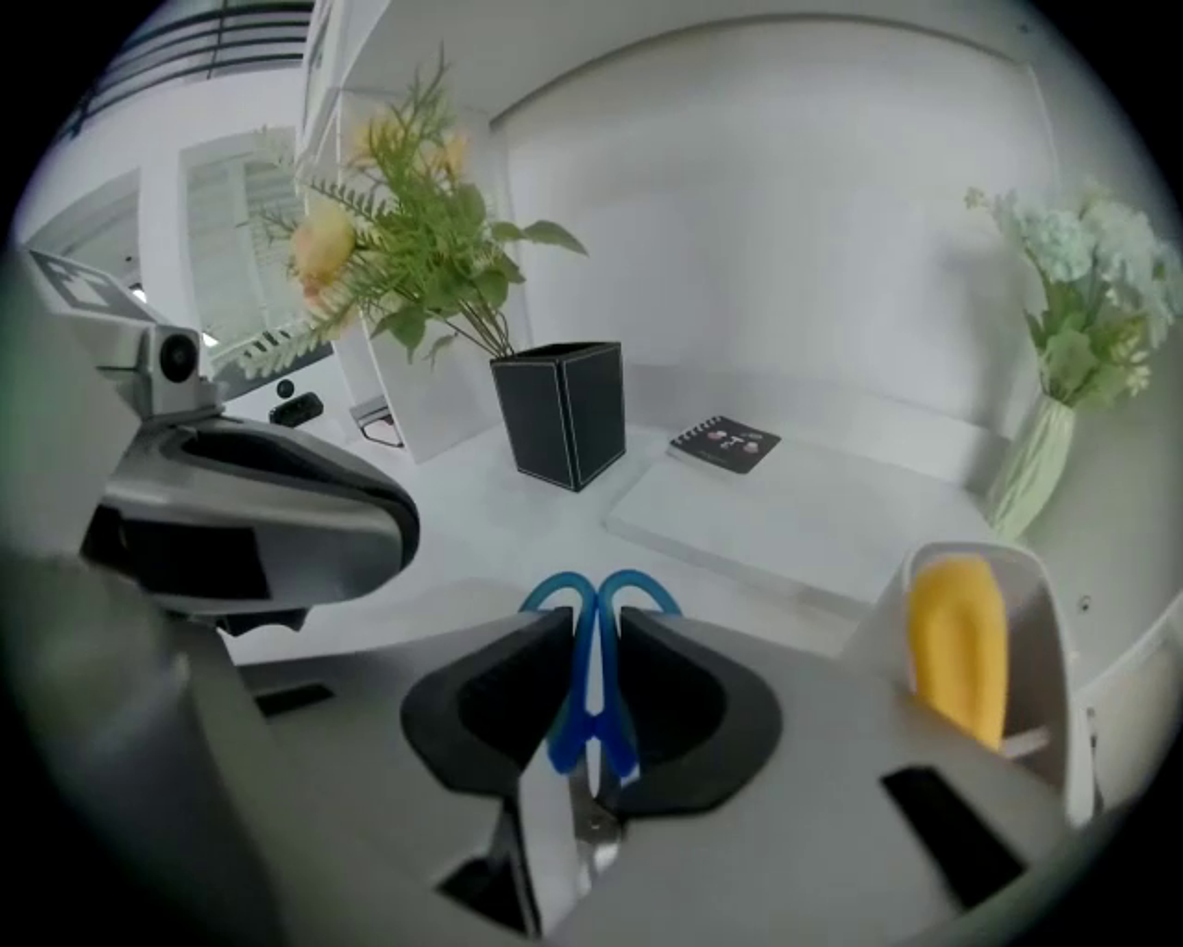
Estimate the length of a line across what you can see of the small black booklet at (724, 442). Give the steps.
Actual span ~ 8.1 cm
Edges: (687, 429), (764, 457)
Apparent span = sqrt((764 - 687)**2 + (457 - 429)**2) = 82 px
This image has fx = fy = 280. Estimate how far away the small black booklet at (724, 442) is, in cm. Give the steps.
Depth = focal length * actual span / apparent span = 280 * 8.1 / 82 = 27.7 cm
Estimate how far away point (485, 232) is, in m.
0.13
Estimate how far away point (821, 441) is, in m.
0.26
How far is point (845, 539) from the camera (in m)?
0.15
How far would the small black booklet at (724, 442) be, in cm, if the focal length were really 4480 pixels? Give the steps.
Depth = focal length * actual span / apparent span = 4480 * 8.1 / 82 = 442.5 cm
